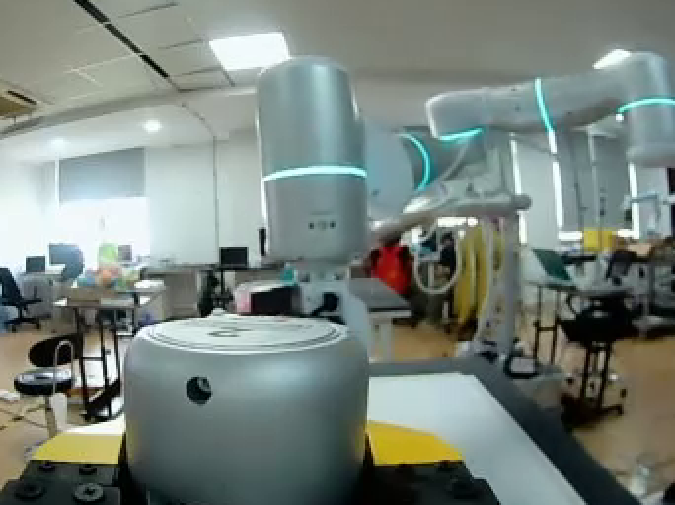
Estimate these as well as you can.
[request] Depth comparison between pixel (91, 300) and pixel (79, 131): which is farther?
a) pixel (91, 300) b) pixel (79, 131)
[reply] b
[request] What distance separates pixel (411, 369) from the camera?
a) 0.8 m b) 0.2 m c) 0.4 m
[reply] a
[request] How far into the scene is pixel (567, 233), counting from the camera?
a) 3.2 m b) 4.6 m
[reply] b
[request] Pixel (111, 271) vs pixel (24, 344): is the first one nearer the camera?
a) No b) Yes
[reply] b
